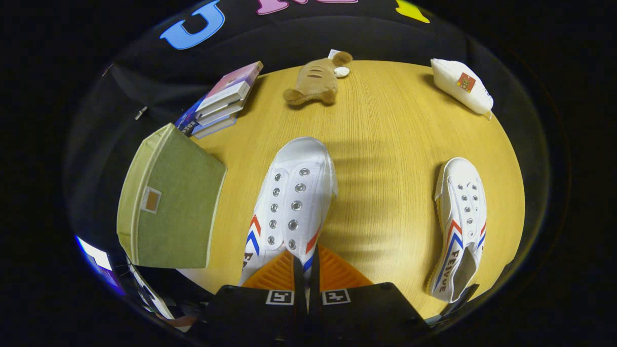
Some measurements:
What's the distance to the white canvas shoe at pixel (294, 194) from the camera position, in millimetres?
141
How far apart, point to point, are the olive-green fabric storage box at pixel (177, 204) and the wooden table at pixel (385, 123), in millimetres?
406
Which is the closer of the two, the spot at pixel (280, 65) or the spot at pixel (199, 276)?
spot at pixel (199, 276)
Does the wooden table at pixel (385, 123) appear closer to the camera than the olive-green fabric storage box at pixel (177, 204) in this picture?
no
dist the white canvas shoe at pixel (294, 194) to the brown plush toy at pixel (316, 82), in millimetres?
303
What's the depth to the brown plush toy at pixel (316, 82), in millimetres?
313
Estimate depth: the spot at pixel (268, 73). (Unit: millimetres)
579
How far from the camera would you say the spot at pixel (263, 193) is, in millimetres?
155
